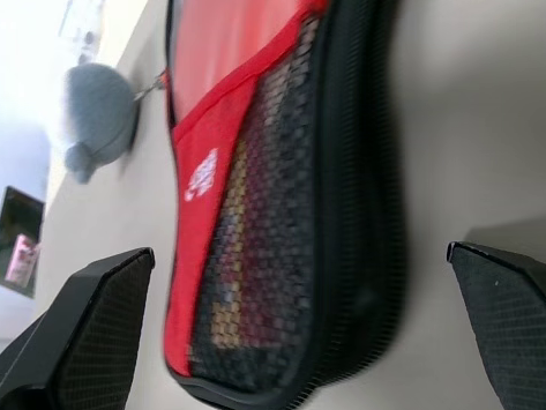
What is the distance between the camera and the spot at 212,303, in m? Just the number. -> 0.158
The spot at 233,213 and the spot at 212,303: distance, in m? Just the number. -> 0.033
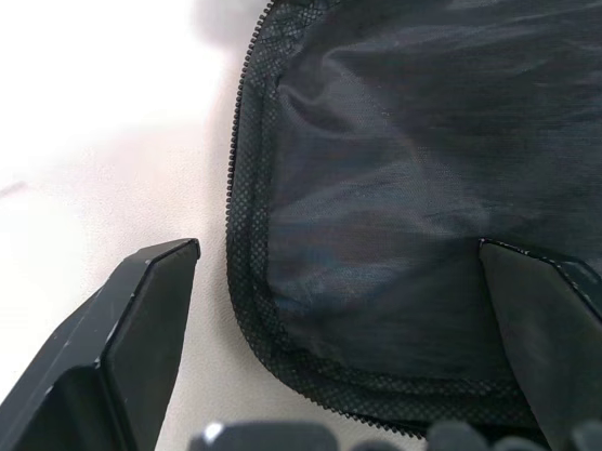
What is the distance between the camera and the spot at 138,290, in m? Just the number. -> 0.070
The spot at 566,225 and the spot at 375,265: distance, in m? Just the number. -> 0.042
